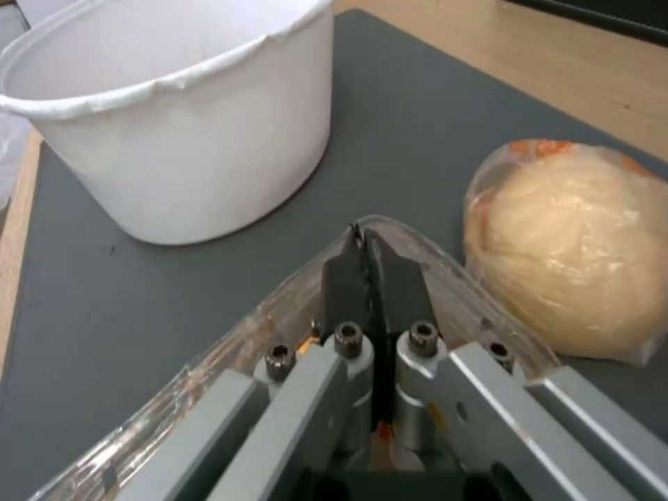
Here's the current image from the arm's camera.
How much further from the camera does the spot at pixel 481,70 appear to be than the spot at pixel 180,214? Seen from the camera, the spot at pixel 481,70 lies further off than the spot at pixel 180,214 by about 4 inches.
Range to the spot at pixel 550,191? Looking through the camera, the spot at pixel 550,191 is about 6 inches away.
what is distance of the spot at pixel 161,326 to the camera Looking through the camera, the spot at pixel 161,326 is about 8 inches away.
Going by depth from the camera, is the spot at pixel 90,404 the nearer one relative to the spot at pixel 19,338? Yes
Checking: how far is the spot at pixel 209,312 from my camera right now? The distance between the lens and the spot at pixel 209,312 is 8 inches.
